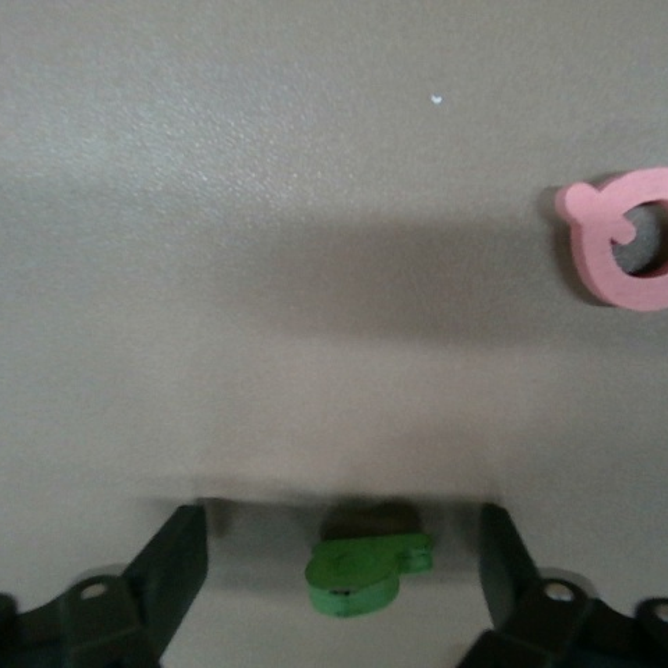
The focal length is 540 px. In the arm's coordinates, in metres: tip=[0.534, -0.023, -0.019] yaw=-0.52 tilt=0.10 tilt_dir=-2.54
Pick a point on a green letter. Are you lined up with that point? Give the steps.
Green letter: pixel (368, 575)
Going straight down, the gripper lands at: (342, 543)
Error right in the image ≈ 0.010 m
Error up in the image ≈ 0.009 m (measured in the arm's xy plane; from this camera angle, the point appears below the landing spot)
Image right, in the arm's axes = (cos(yaw), sin(yaw)) = (cos(-0.52), sin(-0.52)) = (0.868, -0.497)
Image up, in the arm's axes = (-sin(yaw), cos(yaw)) = (0.497, 0.868)
Move = error right · image right + error up · image up = 0.010 · (0.868, -0.497) + 0.009 · (0.497, 0.868) = (0.013, 0.003) m
New position = tip + move = (0.534, -0.023) + (0.013, 0.003) = (0.547, -0.020) m
Distance to move = √(0.013² + 0.003²) = 0.013 m
Lined up (within 0.02 m)? 0.013 < 0.02, so yes
